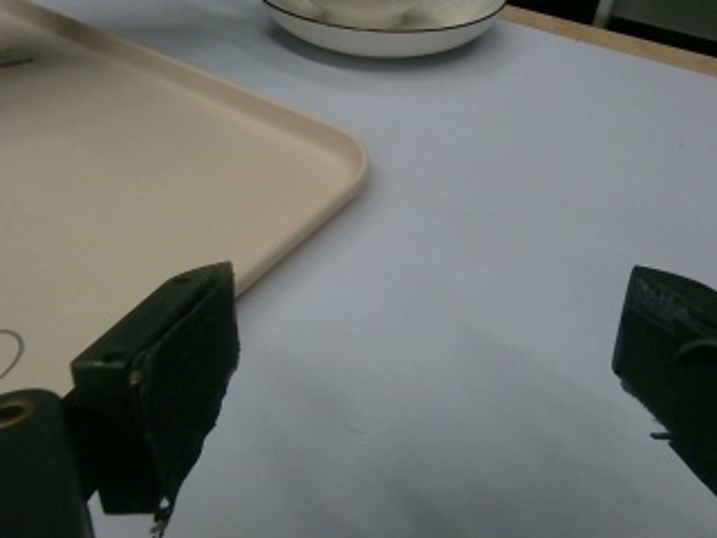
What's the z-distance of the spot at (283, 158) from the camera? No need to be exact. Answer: That's 10 in.
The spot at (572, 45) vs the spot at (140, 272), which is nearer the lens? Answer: The spot at (140, 272), it seems.
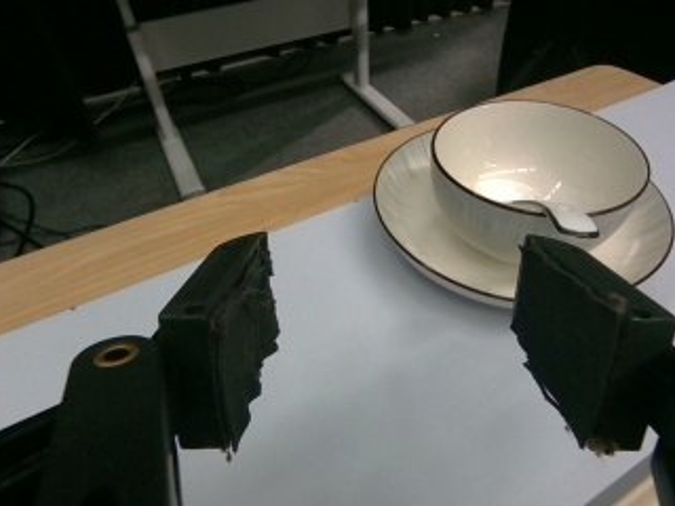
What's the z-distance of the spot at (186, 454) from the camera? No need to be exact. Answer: That's 8 in.
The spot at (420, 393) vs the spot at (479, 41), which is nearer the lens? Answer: The spot at (420, 393), it seems.
